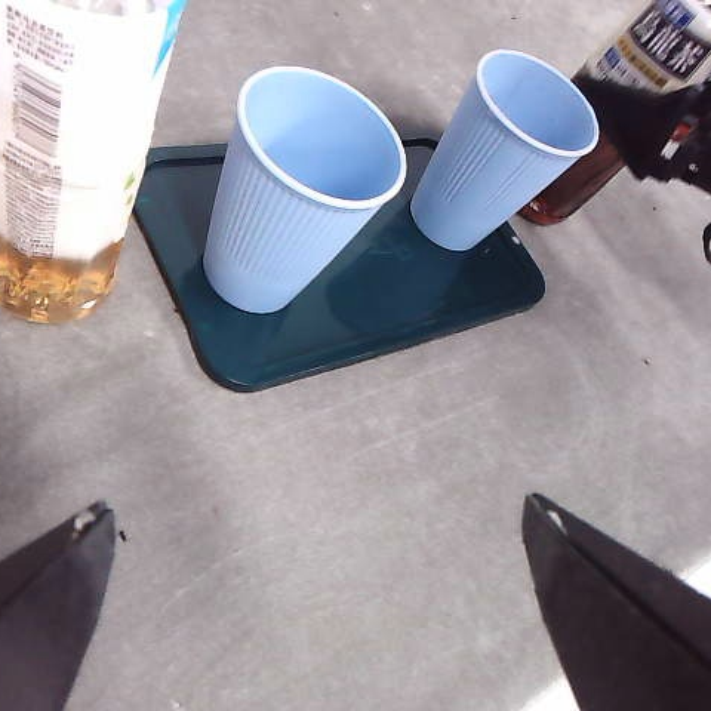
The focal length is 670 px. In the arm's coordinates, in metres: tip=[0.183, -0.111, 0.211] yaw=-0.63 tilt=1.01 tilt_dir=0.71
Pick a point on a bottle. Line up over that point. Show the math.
Bottle: at (673, 43)
Spot straight below the gripper: (159, 692)
Offset right in the picture ≈ 0.229 m
Offset up in the picture ≈ 0.329 m
Picture right, in the arm's axes = (cos(yaw), sin(yaw)) = (cos(-0.63), sin(-0.63)) = (0.808, -0.589)
Picture up, in the arm's axes = (-sin(yaw), cos(yaw)) = (0.589, 0.808)
Move = offset right × picture right + offset up × picture up = 0.229 × (0.808, -0.589) + 0.329 × (0.589, 0.808) = (0.379, 0.131) m
Target = tip + move = (0.183, -0.111) + (0.379, 0.131) = (0.562, 0.020) m
Length of the move = √(0.379² + 0.131²) = 0.401 m
Lined up already (within 0.02 m)? 0.401 ≥ 0.02, so no
